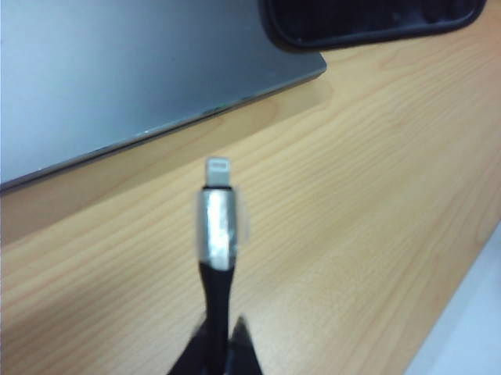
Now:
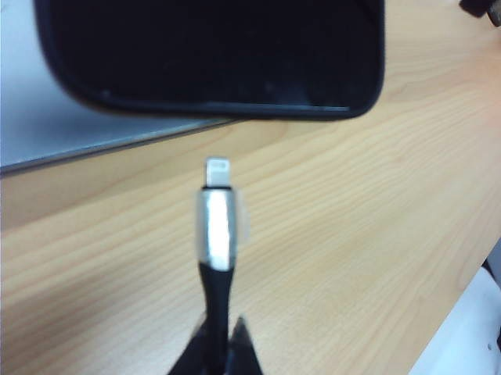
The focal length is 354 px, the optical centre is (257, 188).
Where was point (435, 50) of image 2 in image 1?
hidden
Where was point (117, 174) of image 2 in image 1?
[121, 174]
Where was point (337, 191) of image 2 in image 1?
[335, 164]
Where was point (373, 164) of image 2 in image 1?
[370, 133]
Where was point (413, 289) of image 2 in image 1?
[428, 248]
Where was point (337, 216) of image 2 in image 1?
[338, 187]
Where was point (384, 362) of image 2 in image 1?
[404, 319]
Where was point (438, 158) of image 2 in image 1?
[441, 118]
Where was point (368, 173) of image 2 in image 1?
[366, 143]
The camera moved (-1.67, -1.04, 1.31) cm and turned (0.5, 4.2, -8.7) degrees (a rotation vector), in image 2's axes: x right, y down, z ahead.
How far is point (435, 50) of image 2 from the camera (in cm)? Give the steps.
Match in image 1: hidden, so can't triangulate
Depth ≈ 45.6 cm
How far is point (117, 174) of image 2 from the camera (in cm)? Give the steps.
Match in image 1: (121, 174)
Lens distortion: small
Without the rotation = (121, 174) rotated by (-0.5, -4.2, 8.7) degrees = (94, 154)
Shift in x = 94 - 117 = -23 px
Pixels from centre = 94 - 257 = -163 px
Depth = (focal length × move right - pixels from centre × move ahead) / shift = (354 × (-1.67) - (-163) × 1.31) / (-23) = (-591.18 - (-213.53)) / (-23) = -377.65 / (-23) = 16.4 cm
